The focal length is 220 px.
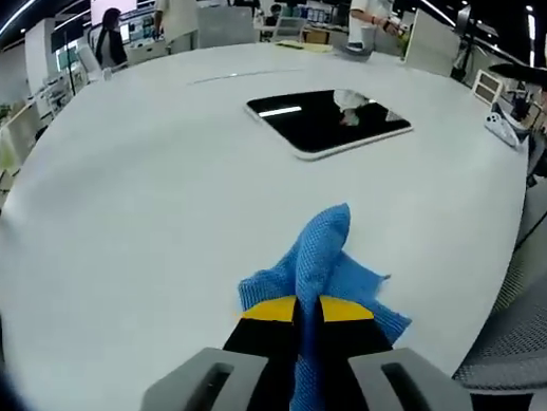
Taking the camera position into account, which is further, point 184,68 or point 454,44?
point 454,44

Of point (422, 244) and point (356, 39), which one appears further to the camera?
point (356, 39)

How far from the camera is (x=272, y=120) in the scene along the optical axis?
0.273m

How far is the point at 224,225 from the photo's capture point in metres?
0.170

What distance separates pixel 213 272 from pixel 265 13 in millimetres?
5352

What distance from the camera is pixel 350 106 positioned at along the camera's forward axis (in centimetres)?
32.3

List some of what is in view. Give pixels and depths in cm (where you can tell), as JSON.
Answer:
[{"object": "mirror", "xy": [325, 120]}, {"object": "blue cloth", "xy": [316, 267], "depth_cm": 12.1}, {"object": "white desk", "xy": [140, 204], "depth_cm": 18.2}]

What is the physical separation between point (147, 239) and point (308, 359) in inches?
5.68

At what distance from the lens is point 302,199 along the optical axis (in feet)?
0.621

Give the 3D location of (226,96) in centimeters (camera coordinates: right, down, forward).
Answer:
(-8.5, -18.5, 34.7)

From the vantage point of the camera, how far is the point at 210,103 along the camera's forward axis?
12.95 inches

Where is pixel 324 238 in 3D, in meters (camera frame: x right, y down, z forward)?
(0.031, 0.020, 0.131)

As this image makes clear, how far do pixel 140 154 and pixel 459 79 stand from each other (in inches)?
92.89

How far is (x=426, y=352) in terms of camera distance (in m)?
0.097

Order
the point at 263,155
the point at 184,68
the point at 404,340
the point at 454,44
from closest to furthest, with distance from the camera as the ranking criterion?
the point at 404,340 → the point at 263,155 → the point at 184,68 → the point at 454,44

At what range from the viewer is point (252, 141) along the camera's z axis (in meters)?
0.249

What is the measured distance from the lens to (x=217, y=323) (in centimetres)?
12.0

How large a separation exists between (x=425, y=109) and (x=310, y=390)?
0.542 meters
